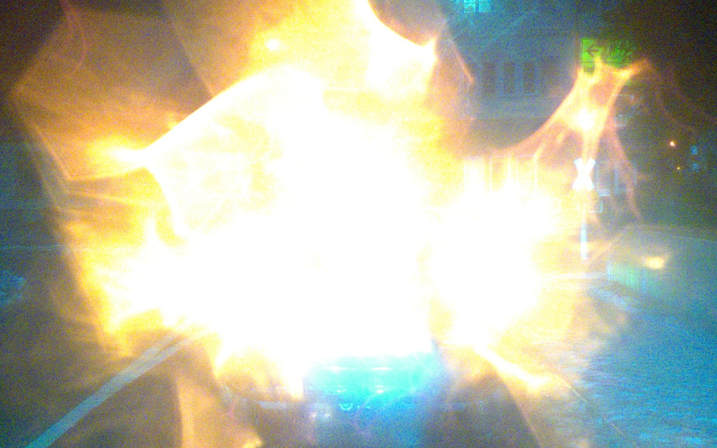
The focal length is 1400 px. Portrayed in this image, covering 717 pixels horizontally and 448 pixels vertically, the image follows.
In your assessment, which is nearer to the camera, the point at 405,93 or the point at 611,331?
the point at 611,331

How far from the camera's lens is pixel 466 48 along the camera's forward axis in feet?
175

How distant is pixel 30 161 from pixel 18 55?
62.6 ft

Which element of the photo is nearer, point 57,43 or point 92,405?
point 92,405

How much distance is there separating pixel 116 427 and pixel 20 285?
14.0 metres

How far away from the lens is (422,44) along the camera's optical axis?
53.7 metres

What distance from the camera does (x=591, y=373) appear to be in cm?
1116

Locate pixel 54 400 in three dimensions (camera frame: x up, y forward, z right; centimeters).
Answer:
(-129, 1026, -223)

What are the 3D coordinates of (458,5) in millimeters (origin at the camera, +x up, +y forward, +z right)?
(8301, 53292, 3825)

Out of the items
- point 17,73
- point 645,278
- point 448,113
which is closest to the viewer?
point 645,278

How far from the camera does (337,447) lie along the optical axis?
8067 millimetres

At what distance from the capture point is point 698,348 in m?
12.9

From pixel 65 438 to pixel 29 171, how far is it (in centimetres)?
4836

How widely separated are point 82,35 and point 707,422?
227ft

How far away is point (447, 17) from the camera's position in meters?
53.5

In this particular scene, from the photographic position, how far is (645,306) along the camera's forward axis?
17.3 m

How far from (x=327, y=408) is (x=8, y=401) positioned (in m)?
3.59

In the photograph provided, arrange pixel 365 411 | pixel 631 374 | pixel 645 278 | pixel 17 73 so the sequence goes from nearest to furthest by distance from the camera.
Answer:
pixel 365 411
pixel 631 374
pixel 645 278
pixel 17 73

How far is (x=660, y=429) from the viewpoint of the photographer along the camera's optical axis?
27.9ft

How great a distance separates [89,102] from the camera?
7087 cm

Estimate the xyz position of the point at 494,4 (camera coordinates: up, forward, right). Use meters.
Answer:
(8.30, 53.21, 5.17)

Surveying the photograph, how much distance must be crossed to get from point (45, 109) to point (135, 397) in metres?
62.0

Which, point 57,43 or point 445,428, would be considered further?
point 57,43
